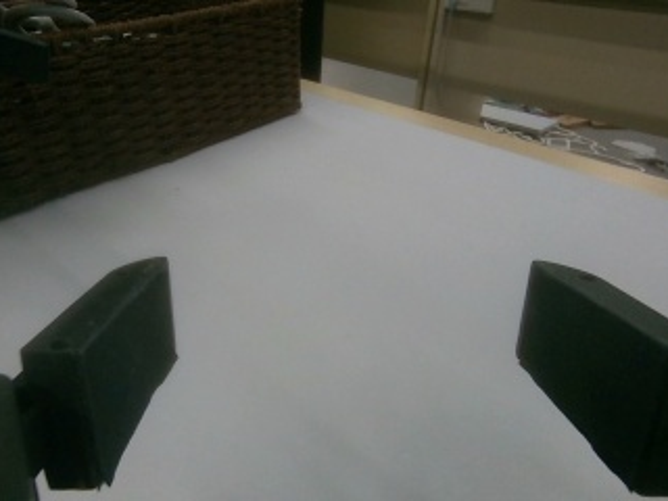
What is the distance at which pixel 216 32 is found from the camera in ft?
1.338

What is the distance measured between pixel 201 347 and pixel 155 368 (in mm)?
161

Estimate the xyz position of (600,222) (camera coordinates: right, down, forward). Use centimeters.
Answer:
(20.3, -2.2, 36.1)

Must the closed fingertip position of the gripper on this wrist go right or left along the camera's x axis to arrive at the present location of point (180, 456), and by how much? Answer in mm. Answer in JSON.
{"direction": "left", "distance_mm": 68}

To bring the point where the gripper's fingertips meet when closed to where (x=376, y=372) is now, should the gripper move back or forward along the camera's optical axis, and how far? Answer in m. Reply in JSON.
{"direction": "forward", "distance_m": 0.122}

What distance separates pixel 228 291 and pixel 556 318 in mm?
217

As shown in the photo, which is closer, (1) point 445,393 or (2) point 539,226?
(1) point 445,393

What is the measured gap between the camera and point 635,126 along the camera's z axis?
4.755 ft

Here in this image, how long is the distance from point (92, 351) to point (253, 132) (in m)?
0.440

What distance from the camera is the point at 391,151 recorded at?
1.490 ft

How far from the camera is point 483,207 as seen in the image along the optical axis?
37.2 cm

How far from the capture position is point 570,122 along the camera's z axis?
2.276 metres

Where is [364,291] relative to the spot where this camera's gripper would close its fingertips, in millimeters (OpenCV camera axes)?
(17, 19, 173)

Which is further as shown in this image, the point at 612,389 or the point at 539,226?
the point at 539,226

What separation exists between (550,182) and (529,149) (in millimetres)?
113

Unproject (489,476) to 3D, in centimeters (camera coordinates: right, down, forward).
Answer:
(6.5, 9.5, 19.4)

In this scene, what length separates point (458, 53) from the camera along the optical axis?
1.669 m

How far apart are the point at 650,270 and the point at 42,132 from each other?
444 mm

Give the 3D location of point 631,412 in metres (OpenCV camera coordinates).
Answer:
(0.048, 0.026, 0.076)

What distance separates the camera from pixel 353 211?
0.359 meters

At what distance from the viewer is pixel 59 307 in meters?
0.261

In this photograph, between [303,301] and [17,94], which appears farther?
[17,94]

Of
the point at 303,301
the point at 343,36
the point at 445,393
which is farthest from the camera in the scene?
the point at 343,36

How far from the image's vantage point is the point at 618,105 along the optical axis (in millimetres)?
1450

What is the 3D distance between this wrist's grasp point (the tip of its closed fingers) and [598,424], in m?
0.059

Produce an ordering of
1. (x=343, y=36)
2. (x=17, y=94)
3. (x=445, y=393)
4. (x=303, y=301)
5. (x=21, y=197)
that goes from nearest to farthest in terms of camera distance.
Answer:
(x=445, y=393) → (x=303, y=301) → (x=17, y=94) → (x=21, y=197) → (x=343, y=36)

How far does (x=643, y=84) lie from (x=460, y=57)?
577mm
